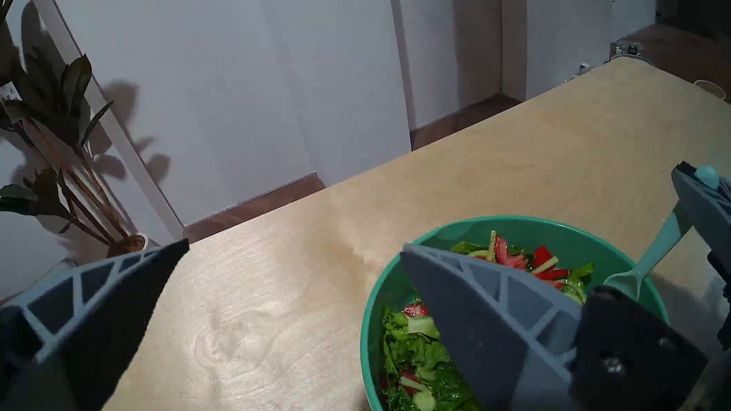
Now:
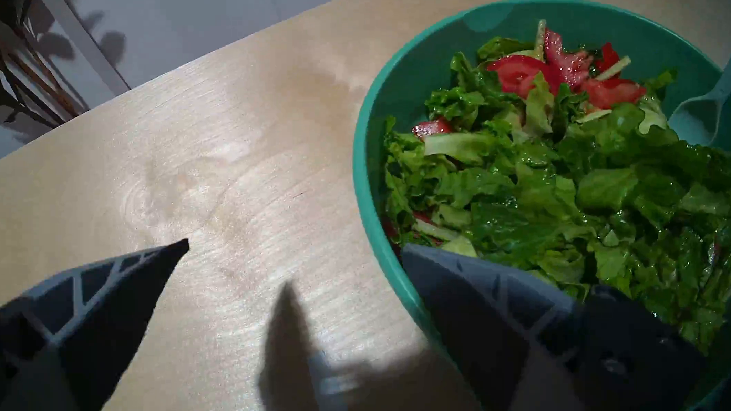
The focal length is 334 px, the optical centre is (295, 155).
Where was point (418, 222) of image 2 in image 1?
[402, 379]
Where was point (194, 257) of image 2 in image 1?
[251, 390]
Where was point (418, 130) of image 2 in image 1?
[407, 310]
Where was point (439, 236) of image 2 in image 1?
[415, 387]
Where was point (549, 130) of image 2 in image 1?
hidden
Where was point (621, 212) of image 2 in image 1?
hidden
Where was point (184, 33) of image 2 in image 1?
[223, 158]
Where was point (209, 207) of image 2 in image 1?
[261, 353]
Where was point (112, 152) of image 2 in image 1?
[182, 298]
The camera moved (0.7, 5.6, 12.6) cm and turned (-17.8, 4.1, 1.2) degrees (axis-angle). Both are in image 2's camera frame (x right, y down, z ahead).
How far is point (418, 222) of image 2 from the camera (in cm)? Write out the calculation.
Match in image 1: (402, 379)
Lens distortion: too large to triangulate
Estimated depth ≈ 16.2 cm
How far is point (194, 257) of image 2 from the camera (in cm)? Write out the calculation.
Match in image 1: (251, 390)
Lens distortion: too large to triangulate
Estimated depth ≈ 23.4 cm
